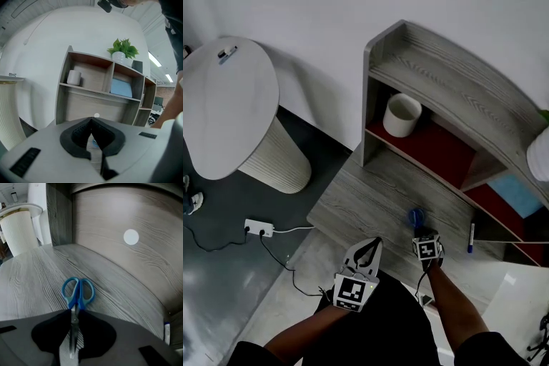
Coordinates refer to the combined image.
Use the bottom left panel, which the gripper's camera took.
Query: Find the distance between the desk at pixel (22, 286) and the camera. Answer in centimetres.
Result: Estimated at 10 cm.
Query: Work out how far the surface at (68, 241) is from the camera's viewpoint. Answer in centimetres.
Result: I'd say 35 cm.
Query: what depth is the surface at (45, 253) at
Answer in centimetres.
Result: The depth is 23 cm.
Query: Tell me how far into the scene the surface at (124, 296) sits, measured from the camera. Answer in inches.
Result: Estimated at 6 in.
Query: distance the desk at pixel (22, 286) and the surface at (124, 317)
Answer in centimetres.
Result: About 26 cm.
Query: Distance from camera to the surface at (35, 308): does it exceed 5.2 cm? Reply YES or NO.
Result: YES.
